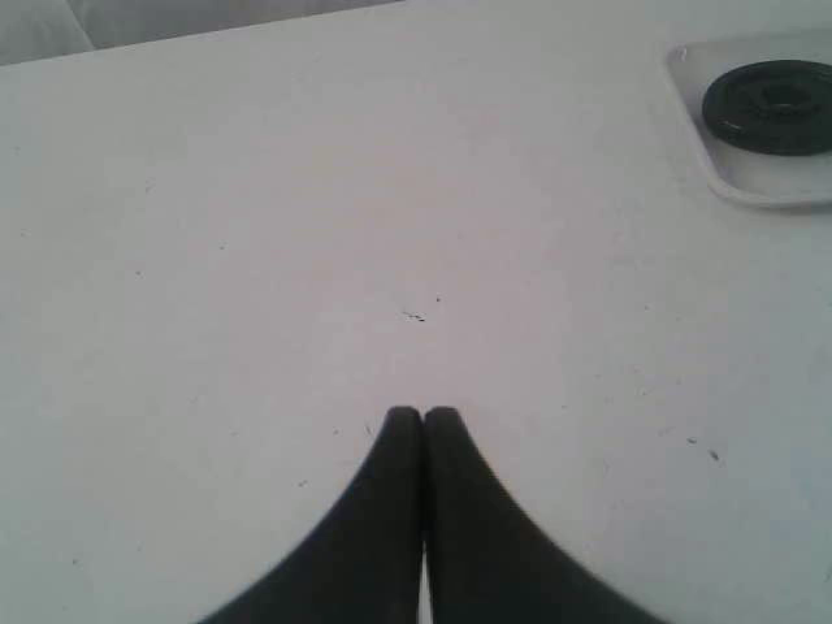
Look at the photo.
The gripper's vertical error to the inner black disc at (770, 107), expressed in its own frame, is 3.4 centimetres up.
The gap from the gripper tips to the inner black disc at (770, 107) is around 37.6 centimetres.
